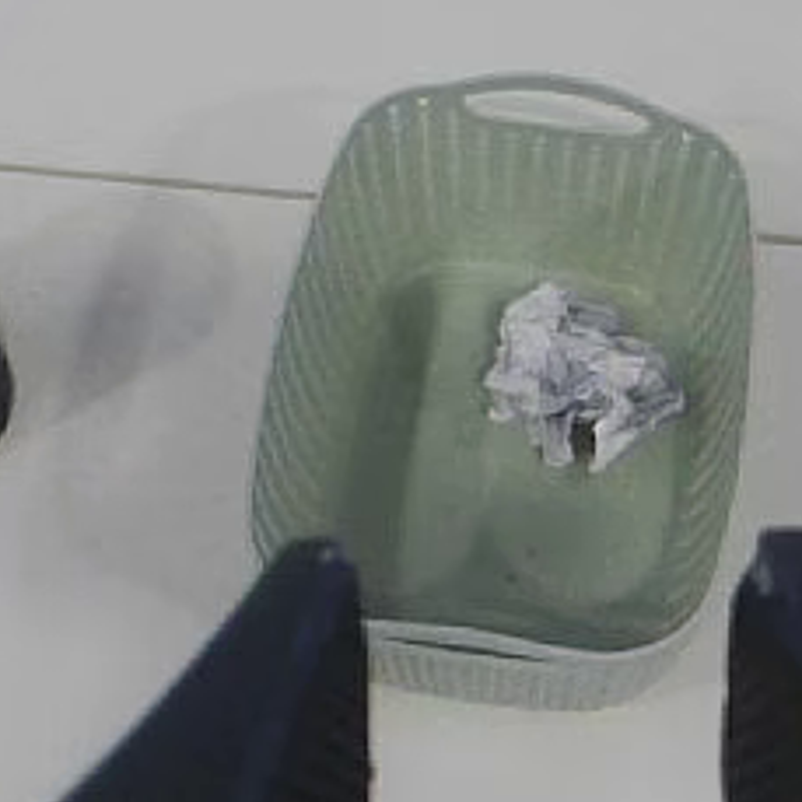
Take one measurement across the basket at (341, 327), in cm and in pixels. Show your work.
True span ≈ 22.2 cm
Edges: (460, 696), (557, 80)
Span in pixels = √((557 - 460)² + (696 - 80)²) = 624 px
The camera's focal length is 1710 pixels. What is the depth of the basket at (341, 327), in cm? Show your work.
Depth = focal length · true span / span in pixels = 1710 · 22.2 / 624 = 60.8 cm
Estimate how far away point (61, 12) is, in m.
0.761
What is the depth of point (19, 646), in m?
0.598
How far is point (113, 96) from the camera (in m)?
0.736
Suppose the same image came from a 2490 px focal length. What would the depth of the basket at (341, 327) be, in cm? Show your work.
Depth = focal length · true span / span in pixels = 2490 · 22.2 / 624 = 88.6 cm
